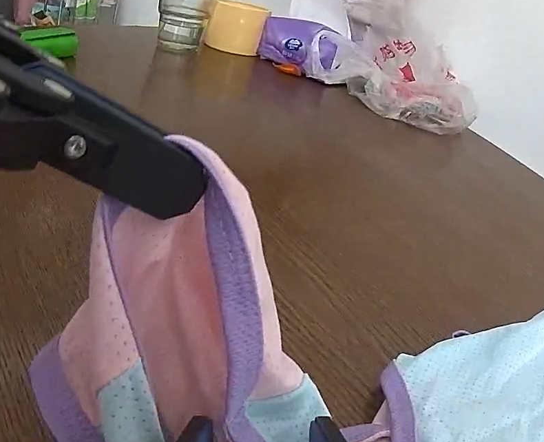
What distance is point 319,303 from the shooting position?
289 mm

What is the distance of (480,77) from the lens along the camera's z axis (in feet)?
2.57

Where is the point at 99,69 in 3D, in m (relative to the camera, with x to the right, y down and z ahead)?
(-0.198, -0.183, 0.563)

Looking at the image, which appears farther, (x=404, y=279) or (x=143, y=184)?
(x=404, y=279)

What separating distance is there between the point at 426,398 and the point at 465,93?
23.60 inches

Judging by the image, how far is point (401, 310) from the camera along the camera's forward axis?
0.30m

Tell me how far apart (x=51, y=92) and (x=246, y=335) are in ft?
0.25

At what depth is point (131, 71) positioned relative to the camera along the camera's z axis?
578mm

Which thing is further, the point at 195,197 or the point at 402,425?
the point at 402,425

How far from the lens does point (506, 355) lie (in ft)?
0.78

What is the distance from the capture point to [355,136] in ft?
1.86

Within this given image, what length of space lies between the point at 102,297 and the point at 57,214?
0.19 metres

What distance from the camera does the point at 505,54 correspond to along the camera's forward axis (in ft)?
2.43

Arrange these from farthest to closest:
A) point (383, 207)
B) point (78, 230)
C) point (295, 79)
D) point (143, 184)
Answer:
point (295, 79), point (383, 207), point (78, 230), point (143, 184)

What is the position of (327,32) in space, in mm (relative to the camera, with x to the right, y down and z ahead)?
(75, -261, 671)

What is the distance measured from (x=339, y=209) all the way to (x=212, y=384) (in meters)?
0.28

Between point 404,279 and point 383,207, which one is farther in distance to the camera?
point 383,207

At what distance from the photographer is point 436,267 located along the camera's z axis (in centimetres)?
36.3

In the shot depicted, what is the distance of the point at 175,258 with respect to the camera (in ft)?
0.45

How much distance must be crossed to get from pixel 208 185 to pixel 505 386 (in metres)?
0.18

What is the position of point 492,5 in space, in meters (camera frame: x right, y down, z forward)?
(0.357, -0.369, 0.745)

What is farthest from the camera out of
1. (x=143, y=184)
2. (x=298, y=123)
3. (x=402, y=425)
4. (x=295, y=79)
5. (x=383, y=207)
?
(x=295, y=79)

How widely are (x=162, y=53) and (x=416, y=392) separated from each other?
23.52 inches
